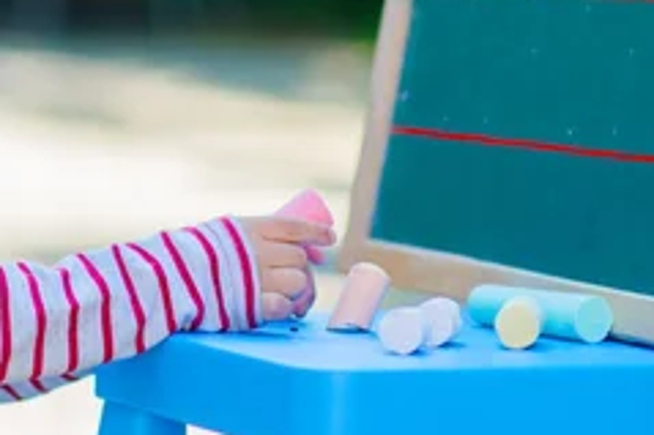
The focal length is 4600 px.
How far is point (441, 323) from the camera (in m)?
3.791
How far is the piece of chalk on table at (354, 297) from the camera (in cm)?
393.5
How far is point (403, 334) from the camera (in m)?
3.715
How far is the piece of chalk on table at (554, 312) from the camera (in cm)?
400.3
